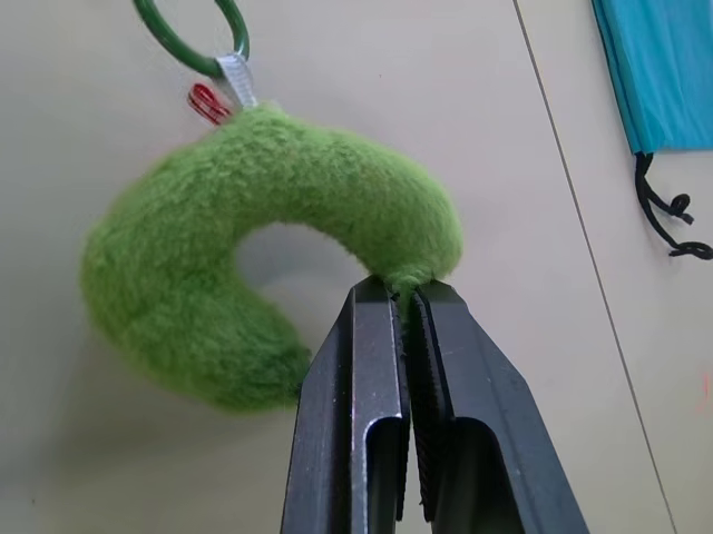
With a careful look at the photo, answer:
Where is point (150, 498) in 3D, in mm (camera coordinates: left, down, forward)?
(42, 49, 91)

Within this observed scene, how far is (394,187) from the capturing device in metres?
0.090

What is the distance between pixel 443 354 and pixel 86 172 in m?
0.084

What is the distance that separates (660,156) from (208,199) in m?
0.330

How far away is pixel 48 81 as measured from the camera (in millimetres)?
94

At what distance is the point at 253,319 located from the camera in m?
0.088

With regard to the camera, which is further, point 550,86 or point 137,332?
point 550,86

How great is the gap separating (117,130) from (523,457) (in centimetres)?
10.3

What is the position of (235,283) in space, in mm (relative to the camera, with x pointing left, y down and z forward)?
(23, 3, 89)

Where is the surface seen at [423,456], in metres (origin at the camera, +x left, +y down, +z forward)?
(-0.012, 0.031, 0.070)

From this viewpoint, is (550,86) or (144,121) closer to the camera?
(144,121)

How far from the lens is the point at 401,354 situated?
2.77 inches

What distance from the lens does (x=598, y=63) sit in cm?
26.7

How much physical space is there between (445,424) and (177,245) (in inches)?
2.11

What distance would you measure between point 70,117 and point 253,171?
0.157ft

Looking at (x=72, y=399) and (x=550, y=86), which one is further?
(x=550, y=86)

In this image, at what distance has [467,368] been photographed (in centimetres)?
6.7

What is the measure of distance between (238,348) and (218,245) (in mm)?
20

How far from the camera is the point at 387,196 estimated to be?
90mm

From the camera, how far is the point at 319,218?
0.295 feet

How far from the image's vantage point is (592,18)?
0.269 metres
